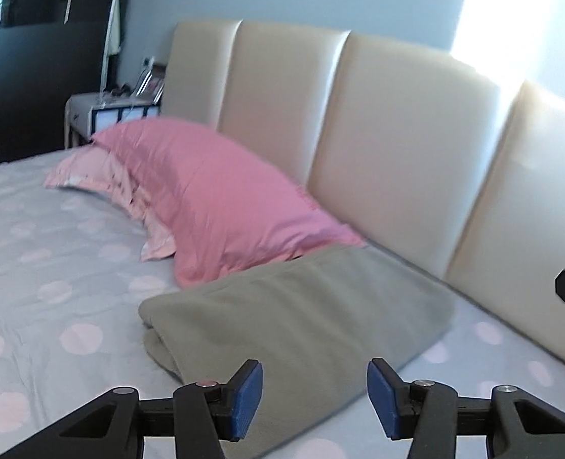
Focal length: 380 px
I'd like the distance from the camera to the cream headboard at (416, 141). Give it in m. Around 0.826 meters.
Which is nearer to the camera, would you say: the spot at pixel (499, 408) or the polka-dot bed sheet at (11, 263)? The spot at pixel (499, 408).
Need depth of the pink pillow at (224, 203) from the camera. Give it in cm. Around 76.1 centimeters.
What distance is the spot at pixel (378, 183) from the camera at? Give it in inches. Around 36.4 inches.
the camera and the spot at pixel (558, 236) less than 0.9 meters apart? Yes.
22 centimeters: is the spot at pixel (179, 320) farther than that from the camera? Yes.
